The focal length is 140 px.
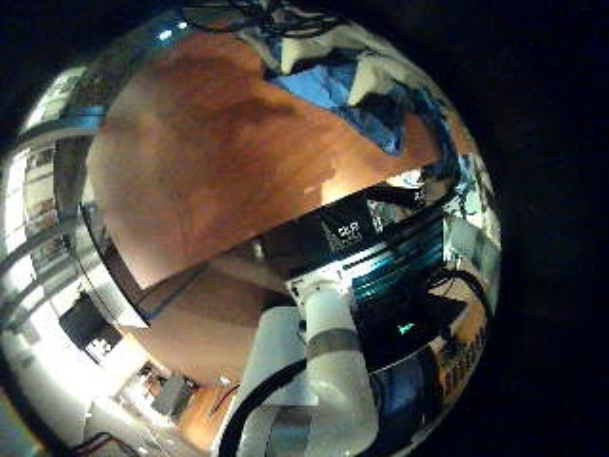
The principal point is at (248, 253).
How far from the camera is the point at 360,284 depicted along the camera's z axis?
27.8 centimetres

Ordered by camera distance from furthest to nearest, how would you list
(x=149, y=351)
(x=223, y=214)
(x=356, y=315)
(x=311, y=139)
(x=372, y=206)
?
(x=149, y=351)
(x=372, y=206)
(x=356, y=315)
(x=223, y=214)
(x=311, y=139)

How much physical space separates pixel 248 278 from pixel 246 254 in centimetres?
22.9

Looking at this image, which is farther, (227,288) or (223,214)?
(227,288)

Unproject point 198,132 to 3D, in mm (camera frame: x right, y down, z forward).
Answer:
(-83, -208, 189)

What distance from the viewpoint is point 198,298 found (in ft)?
4.88

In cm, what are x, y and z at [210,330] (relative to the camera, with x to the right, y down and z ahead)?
(-49.2, 102.0, 171.0)

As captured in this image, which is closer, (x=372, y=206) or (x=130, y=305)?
(x=372, y=206)

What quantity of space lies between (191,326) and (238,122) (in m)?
2.21

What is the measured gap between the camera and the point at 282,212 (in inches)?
8.42

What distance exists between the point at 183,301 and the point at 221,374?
86.54 inches

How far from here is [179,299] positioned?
160.8 cm

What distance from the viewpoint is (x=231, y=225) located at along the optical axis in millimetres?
246

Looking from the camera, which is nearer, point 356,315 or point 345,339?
point 345,339

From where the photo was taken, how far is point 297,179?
0.617 ft

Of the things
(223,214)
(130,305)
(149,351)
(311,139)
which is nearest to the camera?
(311,139)

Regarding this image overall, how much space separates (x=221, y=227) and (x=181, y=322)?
6.977 feet

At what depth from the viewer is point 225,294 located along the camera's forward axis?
4.405 ft

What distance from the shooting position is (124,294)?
1.927 ft

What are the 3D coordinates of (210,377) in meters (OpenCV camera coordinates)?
(-0.961, 3.222, 2.854)

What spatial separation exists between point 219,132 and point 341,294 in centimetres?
39.2

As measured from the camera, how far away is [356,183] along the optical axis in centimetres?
16.4

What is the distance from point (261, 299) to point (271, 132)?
48.84 inches
